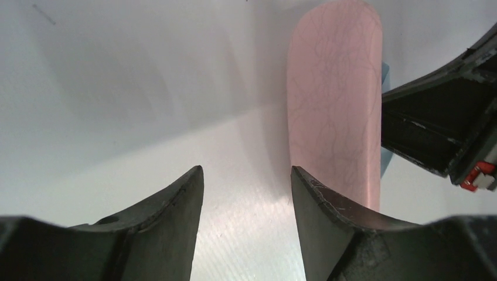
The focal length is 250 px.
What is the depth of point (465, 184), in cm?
14.6
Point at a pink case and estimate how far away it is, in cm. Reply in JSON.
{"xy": [333, 74], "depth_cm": 11.9}
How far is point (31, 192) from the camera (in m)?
0.15
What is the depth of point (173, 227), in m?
0.09
